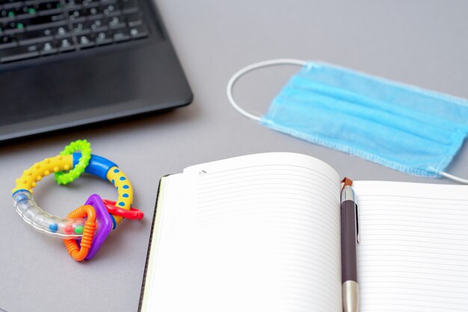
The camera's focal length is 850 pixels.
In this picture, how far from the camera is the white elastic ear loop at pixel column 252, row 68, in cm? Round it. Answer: 86 centimetres from the camera.
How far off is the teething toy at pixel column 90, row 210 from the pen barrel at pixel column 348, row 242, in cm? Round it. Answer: It's about 21 centimetres.
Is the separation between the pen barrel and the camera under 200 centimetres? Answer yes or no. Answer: Yes
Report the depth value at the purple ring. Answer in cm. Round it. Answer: Roughly 69 centimetres from the viewpoint.
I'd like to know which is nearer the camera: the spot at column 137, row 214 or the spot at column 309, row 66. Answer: The spot at column 137, row 214 is nearer.
